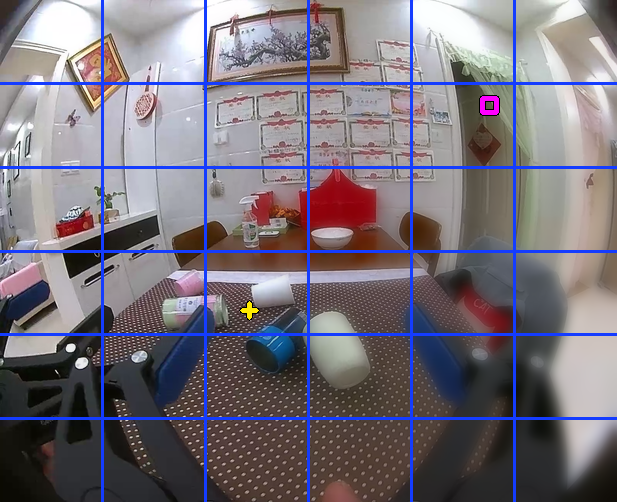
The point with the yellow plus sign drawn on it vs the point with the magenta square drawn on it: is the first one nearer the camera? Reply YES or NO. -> YES.
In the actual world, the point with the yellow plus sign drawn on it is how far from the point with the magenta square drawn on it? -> About 98.3 inches, straight-line.
